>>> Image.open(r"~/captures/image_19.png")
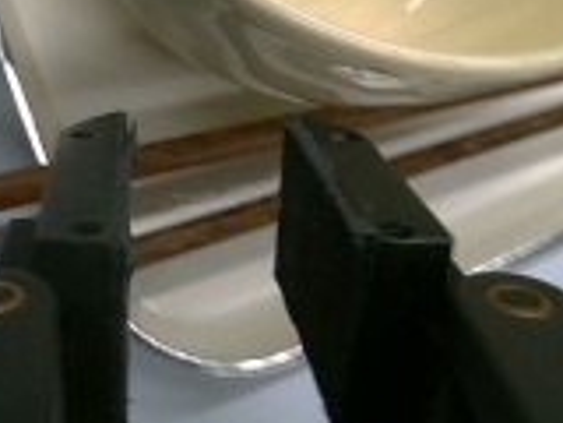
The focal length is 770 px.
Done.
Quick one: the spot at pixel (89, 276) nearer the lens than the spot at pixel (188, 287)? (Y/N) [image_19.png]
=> Y
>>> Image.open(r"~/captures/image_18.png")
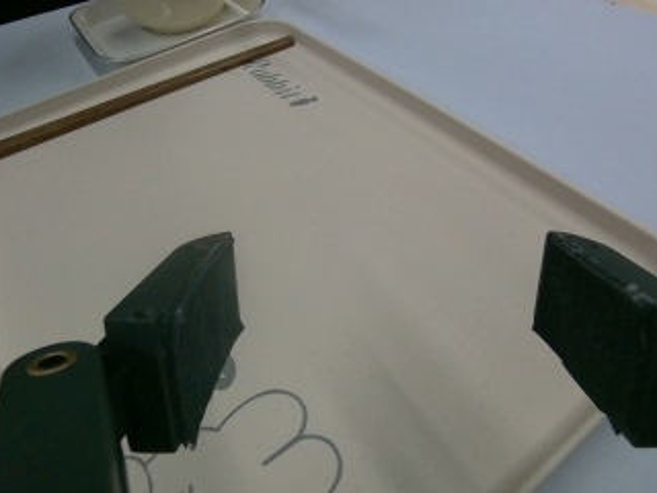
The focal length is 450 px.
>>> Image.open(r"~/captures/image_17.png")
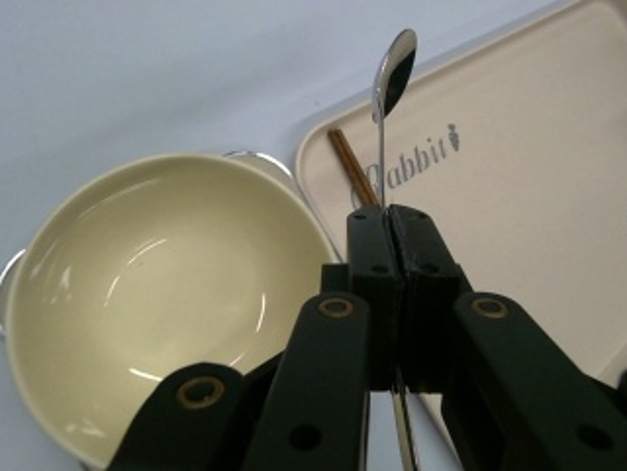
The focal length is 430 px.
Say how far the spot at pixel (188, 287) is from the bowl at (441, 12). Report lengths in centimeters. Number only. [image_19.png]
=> 8.0
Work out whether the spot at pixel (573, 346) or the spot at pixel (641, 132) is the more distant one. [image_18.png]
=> spot at pixel (641, 132)
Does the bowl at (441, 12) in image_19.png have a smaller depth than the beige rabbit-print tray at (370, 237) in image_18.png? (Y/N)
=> Y
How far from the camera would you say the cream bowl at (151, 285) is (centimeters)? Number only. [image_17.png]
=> 21.6
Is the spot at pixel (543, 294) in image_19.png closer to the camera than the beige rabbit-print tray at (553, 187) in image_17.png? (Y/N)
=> Y
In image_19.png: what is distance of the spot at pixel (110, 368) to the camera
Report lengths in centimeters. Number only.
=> 7.8
